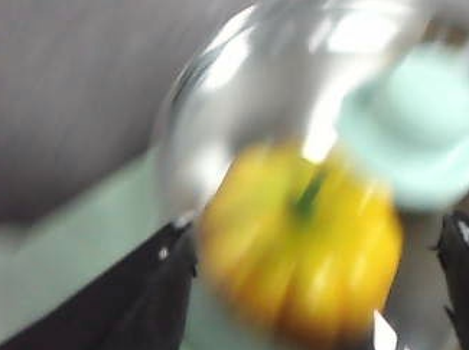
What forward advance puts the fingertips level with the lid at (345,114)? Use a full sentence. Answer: Only counting the approach direction, the lid at (345,114) is forward of the fingertip plane by 7.6 cm.
